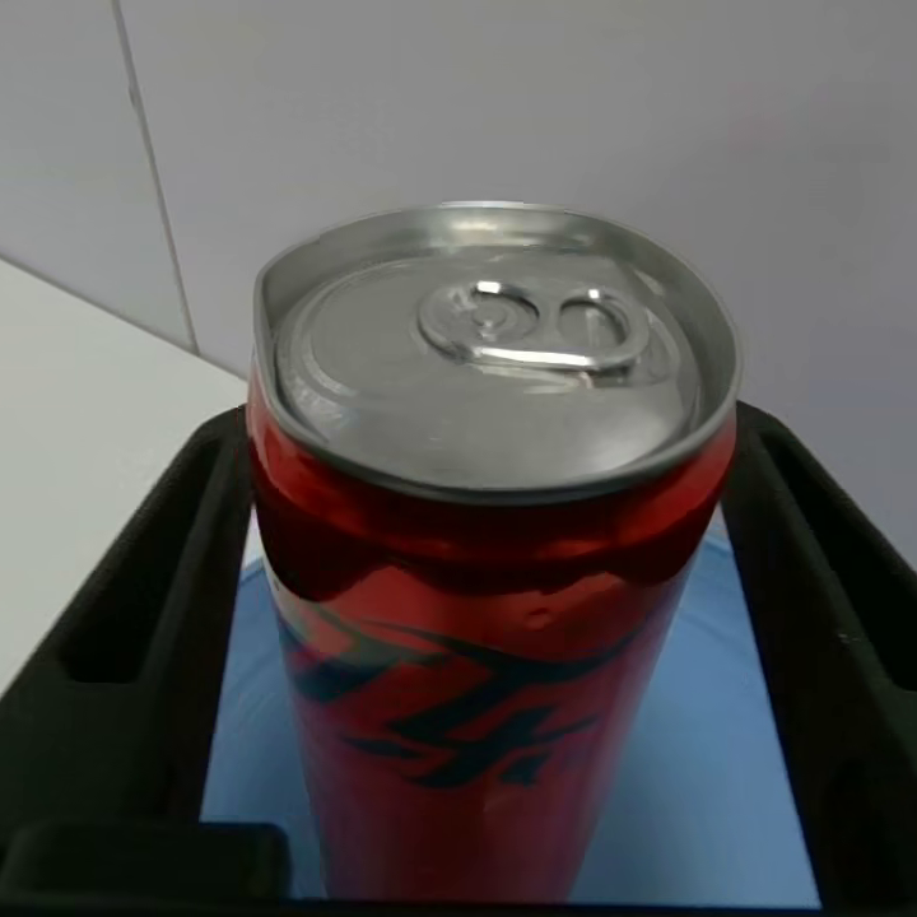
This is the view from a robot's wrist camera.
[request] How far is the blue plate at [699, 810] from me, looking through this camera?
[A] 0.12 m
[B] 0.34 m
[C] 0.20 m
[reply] [C]
